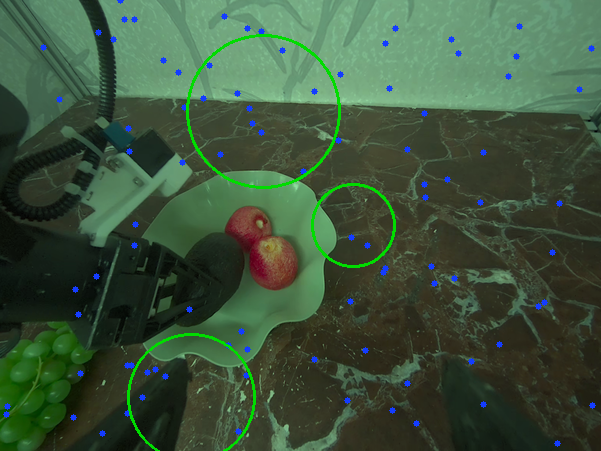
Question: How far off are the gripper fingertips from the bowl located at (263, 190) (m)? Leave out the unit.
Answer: 0.276

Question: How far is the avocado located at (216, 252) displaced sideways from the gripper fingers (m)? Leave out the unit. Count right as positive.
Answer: -0.094

